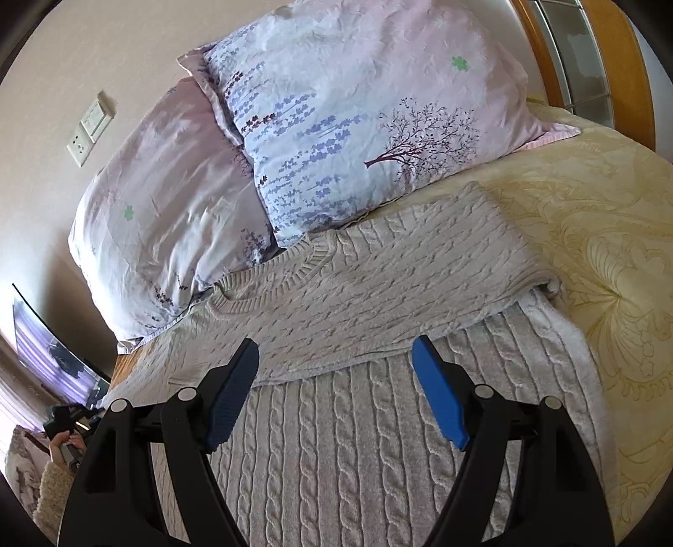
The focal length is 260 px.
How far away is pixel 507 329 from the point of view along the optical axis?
130 mm

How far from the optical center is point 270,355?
8.92 inches

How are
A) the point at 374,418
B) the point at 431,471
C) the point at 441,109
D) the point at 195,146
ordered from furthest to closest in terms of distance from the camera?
the point at 195,146 > the point at 441,109 > the point at 374,418 > the point at 431,471

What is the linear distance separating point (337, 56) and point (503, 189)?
24.2cm

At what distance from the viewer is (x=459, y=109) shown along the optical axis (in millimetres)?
220

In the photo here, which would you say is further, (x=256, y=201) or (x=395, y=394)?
(x=256, y=201)

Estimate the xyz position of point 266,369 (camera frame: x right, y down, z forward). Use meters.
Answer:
(-0.062, 0.086, 0.215)

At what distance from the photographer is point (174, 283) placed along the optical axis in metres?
0.37

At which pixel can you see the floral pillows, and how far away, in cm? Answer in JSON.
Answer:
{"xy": [358, 118], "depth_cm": 24.6}

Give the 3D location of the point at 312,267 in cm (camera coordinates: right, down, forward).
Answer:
(-2.6, -0.6, 28.7)

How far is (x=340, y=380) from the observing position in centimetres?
17.1

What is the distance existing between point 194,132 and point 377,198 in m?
0.28

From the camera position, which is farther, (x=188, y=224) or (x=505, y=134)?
(x=188, y=224)

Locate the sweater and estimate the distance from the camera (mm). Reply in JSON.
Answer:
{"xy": [379, 295], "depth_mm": 208}

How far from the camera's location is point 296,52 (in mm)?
238

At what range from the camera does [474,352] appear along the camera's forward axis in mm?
135

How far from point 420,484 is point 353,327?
12.8 cm

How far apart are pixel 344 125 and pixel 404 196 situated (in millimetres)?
110

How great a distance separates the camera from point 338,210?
11.72 inches

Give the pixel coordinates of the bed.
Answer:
[610, 261]
